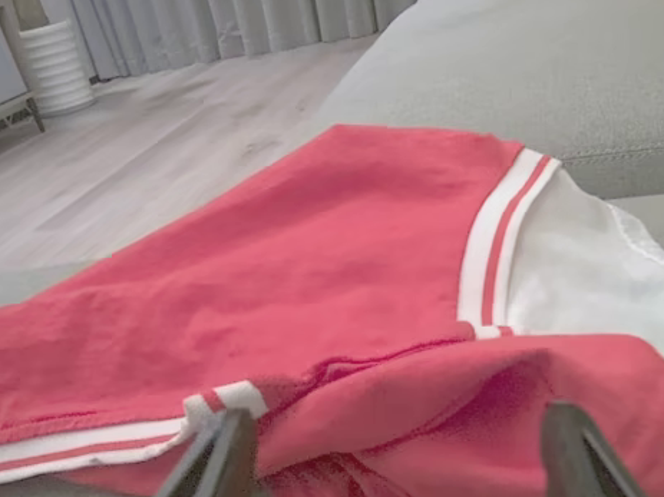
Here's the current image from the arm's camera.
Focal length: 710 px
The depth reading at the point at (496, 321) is 0.2 meters.
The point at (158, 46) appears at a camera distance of 4.2 meters.
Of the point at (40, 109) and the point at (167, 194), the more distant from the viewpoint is the point at (40, 109).
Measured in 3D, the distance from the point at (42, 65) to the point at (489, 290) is 3.5 meters.
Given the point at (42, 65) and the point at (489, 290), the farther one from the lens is the point at (42, 65).
